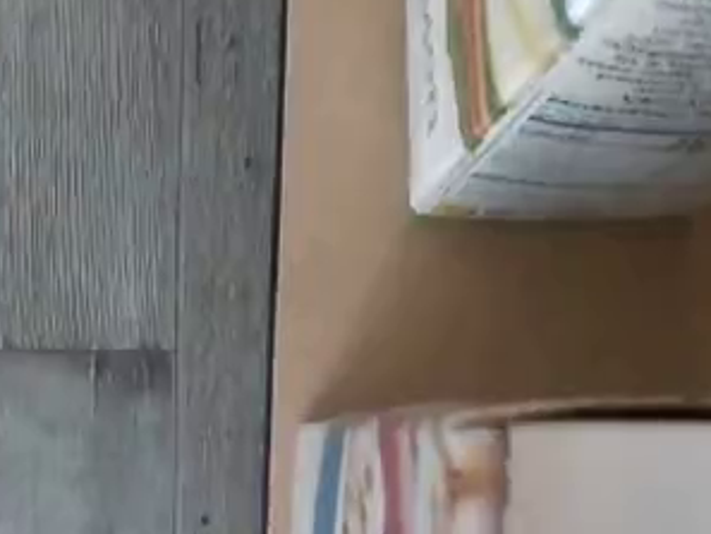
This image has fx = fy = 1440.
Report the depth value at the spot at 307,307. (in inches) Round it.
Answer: The depth of the spot at 307,307 is 13 in.
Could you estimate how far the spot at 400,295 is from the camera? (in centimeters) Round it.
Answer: Seen from the camera, the spot at 400,295 lies at a depth of 32 cm.
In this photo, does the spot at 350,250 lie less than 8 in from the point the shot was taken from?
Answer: No.
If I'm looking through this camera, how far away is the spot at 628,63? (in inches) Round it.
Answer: The spot at 628,63 is at a depth of 7 in.
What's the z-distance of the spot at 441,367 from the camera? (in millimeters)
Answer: From the lens, the spot at 441,367 is about 320 mm away.
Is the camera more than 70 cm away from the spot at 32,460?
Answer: No.
